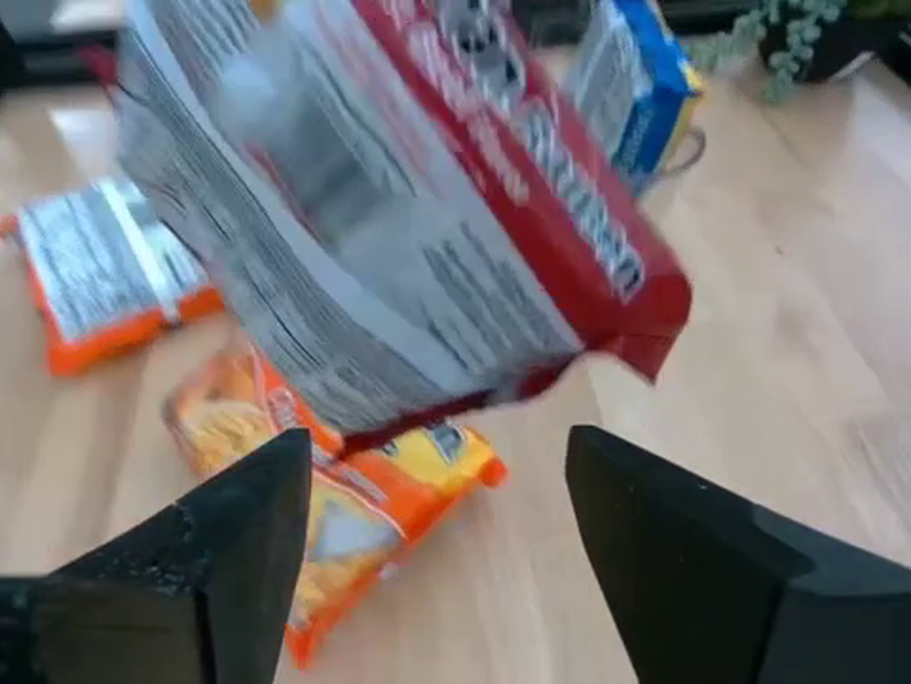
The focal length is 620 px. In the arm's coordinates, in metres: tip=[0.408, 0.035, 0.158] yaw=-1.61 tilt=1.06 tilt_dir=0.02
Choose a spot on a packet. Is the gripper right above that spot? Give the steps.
Packet: at (395, 208)
Spot straight below the gripper: (445, 669)
Gap right in the image ≈ -0.005 m
Gap up in the image ≈ 0.033 m
Image right, in the arm's axes = (cos(yaw), sin(yaw)) = (cos(-1.61), sin(-1.61)) = (-0.039, -0.999)
Image up, in the arm's axes = (-sin(yaw), cos(yaw)) = (0.999, -0.039)
Move = gap right × image right + gap up × image up = -0.005 × (-0.039, -0.999) + 0.033 × (0.999, -0.039) = (0.033, 0.004) m
Goal = tip + move = (0.408, 0.035) + (0.033, 0.004) = (0.441, 0.039) m
Length of the move = √(0.033² + 0.004²) = 0.033 m
Lined up (within 0.02 m)? 0.033 ≥ 0.02, so no
